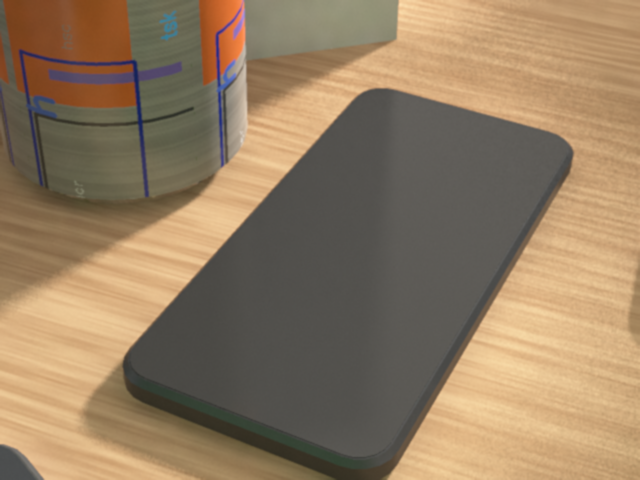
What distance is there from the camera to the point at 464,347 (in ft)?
1.03

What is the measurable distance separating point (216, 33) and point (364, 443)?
0.12 metres

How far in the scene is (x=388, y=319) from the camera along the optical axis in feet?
1.03

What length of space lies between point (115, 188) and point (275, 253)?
0.05 metres

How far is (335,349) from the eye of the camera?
0.30 metres

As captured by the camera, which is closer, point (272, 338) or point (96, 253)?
point (272, 338)

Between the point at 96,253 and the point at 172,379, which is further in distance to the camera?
the point at 96,253

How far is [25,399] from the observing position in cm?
30.1

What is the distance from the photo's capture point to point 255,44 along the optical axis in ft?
1.40

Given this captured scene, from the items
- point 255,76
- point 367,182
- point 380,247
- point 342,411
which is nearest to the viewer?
point 342,411

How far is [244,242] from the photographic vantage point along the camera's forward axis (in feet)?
1.10

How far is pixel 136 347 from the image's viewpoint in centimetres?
30.4

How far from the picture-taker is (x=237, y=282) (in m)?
0.32

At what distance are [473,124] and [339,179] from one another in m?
0.05

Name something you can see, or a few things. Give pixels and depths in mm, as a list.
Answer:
- phone (353, 284): 324 mm

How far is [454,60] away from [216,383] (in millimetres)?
181

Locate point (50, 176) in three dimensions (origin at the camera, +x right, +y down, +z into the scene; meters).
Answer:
(-0.077, -0.018, 0.355)

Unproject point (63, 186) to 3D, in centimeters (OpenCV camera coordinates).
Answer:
(-7.4, -1.5, 35.5)
